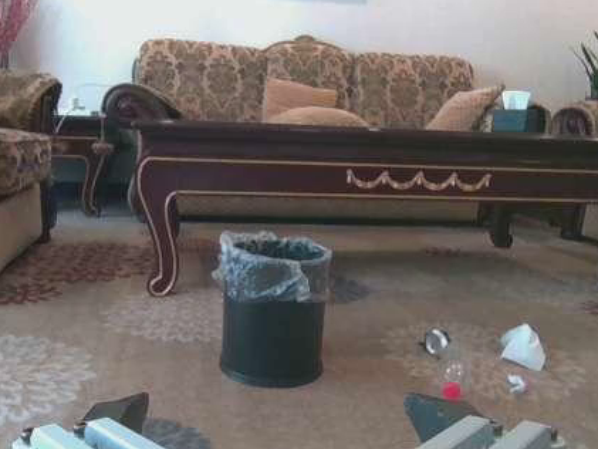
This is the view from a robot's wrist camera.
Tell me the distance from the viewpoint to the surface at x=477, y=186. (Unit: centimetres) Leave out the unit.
180.7
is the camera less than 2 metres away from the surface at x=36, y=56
No.
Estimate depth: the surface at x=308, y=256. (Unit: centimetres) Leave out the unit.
125.7
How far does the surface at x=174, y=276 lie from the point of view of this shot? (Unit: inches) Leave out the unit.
65.2
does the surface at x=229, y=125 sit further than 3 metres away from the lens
No.
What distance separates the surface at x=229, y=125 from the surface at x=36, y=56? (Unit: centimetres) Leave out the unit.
247.2
